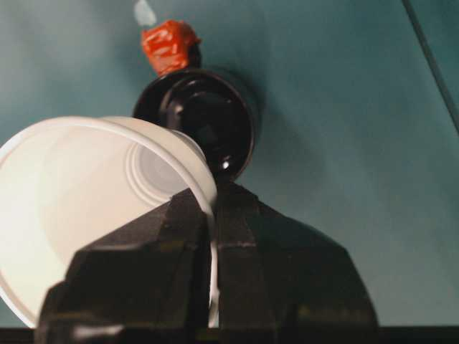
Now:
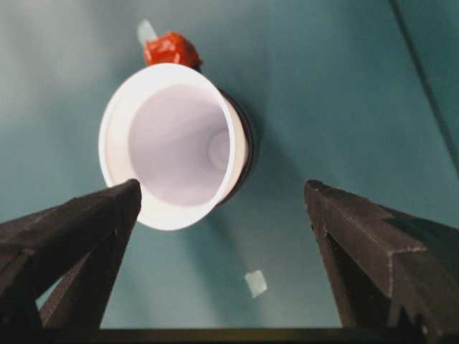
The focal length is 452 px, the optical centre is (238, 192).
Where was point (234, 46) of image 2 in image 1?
[230, 17]
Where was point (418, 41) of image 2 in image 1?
[417, 0]
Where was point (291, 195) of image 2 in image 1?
[295, 161]
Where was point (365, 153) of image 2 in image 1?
[365, 117]
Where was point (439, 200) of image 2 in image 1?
[438, 158]
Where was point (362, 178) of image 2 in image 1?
[363, 141]
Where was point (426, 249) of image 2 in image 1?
on the gripper
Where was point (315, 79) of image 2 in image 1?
[313, 46]
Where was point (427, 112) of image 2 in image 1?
[426, 73]
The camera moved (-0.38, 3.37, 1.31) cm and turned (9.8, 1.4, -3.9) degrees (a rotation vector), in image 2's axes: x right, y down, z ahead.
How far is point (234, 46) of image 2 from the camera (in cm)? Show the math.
Match in image 1: (230, 17)
Lens distortion: small
Corrected for the turn = (230, 17) rotated by (-9.8, -1.4, 3.9) degrees = (228, 101)
Disparity in y = 101 − 46 = 55 px
Pixels from centre = 101 − 192 = -91 px
Depth = (focal length × move down − pixels from centre × move ahead) ÷ disparity = (452 × 3.37 − (-91) × 1.31) ÷ 55 = (1523.24 − (-119.21)) ÷ 55 = 1642.45 ÷ 55 = 29.9 cm
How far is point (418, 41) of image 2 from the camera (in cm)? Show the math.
Match in image 1: (417, 0)
Lens distortion: small
Corrected for the turn = (417, 0) rotated by (-9.8, -1.4, 3.9) degrees = (405, 98)
Disparity in y = 98 − 41 = 57 px
Pixels from centre = 98 − 192 = -94 px
Depth = (focal length × move down − pixels from centre × move ahead) ÷ disparity = (452 × 3.37 − (-94) × 1.31) ÷ 57 = (1523.24 − (-123.14)) ÷ 57 = 1646.38 ÷ 57 = 28.9 cm
